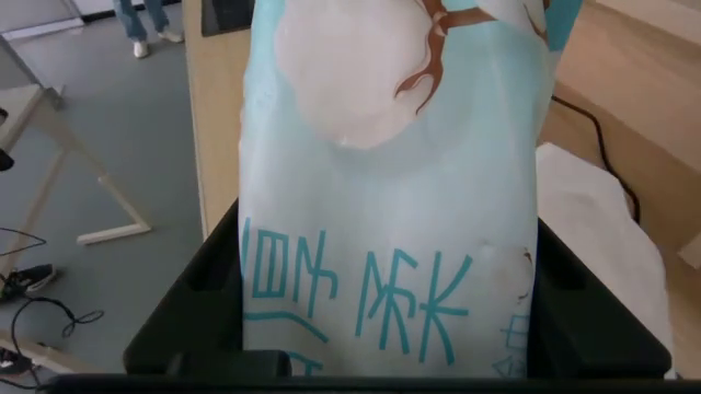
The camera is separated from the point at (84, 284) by 1.26 meters.
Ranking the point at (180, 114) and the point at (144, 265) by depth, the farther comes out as the point at (180, 114).
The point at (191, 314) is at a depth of 0.07 meters.
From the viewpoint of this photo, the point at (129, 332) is 1.14 meters away.
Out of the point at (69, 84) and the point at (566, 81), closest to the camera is the point at (566, 81).
